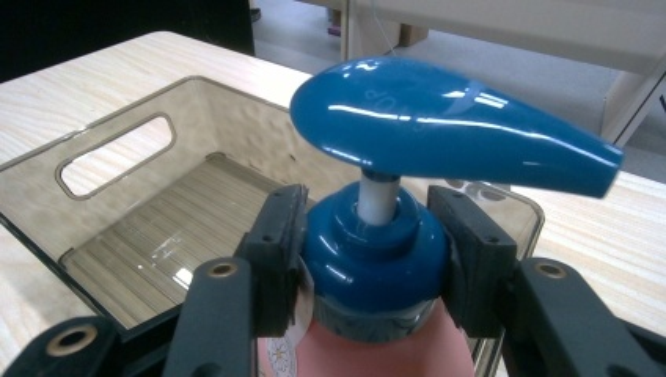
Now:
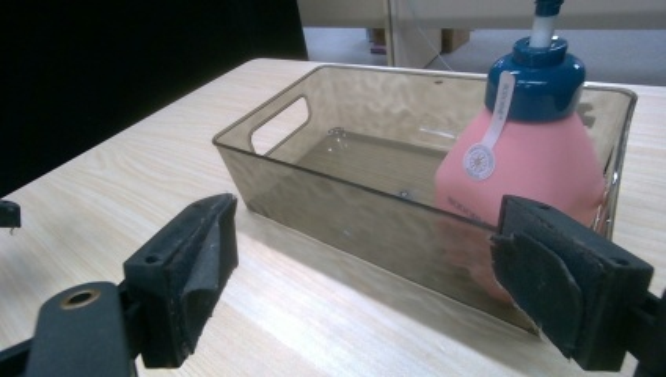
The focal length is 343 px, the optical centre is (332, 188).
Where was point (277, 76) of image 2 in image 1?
[177, 60]
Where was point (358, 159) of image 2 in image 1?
[229, 204]
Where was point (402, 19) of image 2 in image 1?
[360, 5]
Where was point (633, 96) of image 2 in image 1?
[541, 213]
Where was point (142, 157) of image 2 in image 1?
out of view
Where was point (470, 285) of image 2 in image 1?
out of view
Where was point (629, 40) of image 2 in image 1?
[567, 65]
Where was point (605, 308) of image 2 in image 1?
on the gripper
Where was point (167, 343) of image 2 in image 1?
on the gripper
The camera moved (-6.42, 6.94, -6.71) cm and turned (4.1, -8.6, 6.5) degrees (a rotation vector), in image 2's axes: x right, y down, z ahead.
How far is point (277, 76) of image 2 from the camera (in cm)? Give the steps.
In image 1: (177, 60)
Lens distortion: small
Without the rotation = (177, 60) rotated by (-4.1, 8.6, -6.5) degrees = (227, 107)
Parallax in x = 227 - 277 = -50 px
Pixels from centre = 227 - 332 = -105 px
Depth = (focal length * move right - pixels from centre * move ahead) / parallax = (343 * (-6.42) - (-105) * (-6.71)) / (-50) = (-2202.06 - 704.55) / (-50) = -2906.61 / (-50) = 58.1 cm
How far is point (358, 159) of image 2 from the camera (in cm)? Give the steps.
In image 1: (229, 204)
Lens distortion: small
Without the rotation = (229, 204) rotated by (-4.1, 8.6, -6.5) degrees = (286, 236)
Parallax in y = 236 - 159 = 77 px
Pixels from centre = 236 - 188 = 48 px
Depth = (focal length * move down - pixels from centre * move ahead) / parallax = (343 * 6.94 - 48 * (-6.71)) / 77 = (2380.42 - (-322.08)) / 77 = 2702.5 / 77 = 35.1 cm
